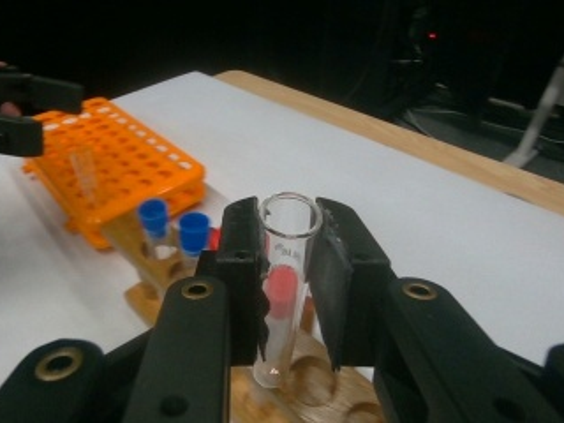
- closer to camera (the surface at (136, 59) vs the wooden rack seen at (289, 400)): wooden rack seen at (289, 400)
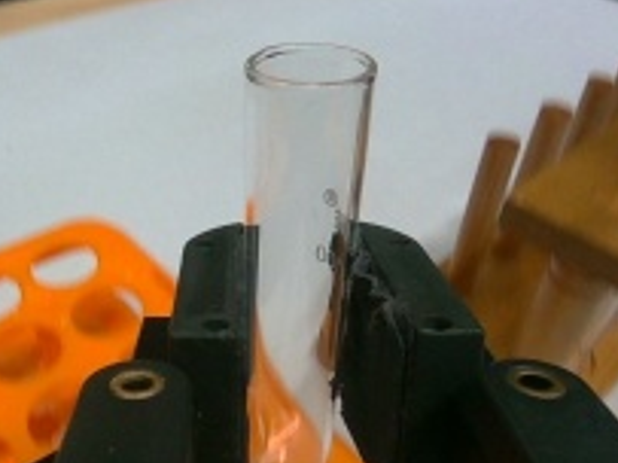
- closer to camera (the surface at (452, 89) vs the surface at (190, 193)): surface at (190, 193)
